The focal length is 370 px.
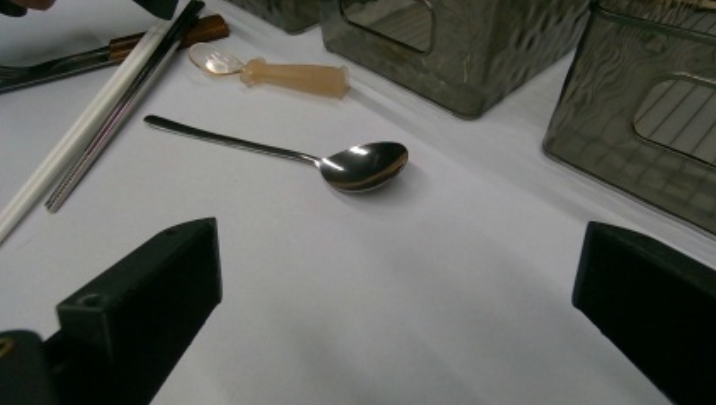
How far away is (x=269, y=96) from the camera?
259 millimetres

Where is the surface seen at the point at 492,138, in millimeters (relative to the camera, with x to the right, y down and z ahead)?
(78, -37, 215)

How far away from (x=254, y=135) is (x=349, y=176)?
7.9 centimetres

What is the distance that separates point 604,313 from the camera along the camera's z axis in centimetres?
8.6

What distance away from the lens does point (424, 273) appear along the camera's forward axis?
0.160 m

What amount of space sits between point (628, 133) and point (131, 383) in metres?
0.203

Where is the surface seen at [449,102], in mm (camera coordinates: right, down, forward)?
(57, -62, 229)

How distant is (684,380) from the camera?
0.069 metres

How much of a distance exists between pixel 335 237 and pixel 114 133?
0.178m

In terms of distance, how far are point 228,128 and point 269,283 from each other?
0.121 metres

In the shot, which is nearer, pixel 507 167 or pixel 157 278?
pixel 157 278

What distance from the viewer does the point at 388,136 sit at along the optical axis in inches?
8.72

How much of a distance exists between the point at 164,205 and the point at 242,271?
0.067 m

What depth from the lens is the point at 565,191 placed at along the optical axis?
186mm

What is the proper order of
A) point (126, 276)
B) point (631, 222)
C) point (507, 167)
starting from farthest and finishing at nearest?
point (507, 167), point (631, 222), point (126, 276)

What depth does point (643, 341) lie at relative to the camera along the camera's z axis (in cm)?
7.6

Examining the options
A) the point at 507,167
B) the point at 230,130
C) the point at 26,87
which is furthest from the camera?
the point at 26,87

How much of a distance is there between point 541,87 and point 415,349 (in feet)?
0.651

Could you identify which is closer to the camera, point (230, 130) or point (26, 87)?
point (230, 130)

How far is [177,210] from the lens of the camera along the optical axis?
0.193 m

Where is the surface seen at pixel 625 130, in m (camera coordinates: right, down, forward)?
(0.123, -0.033, 0.168)

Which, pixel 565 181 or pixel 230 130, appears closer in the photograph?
pixel 565 181

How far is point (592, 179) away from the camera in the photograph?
190mm
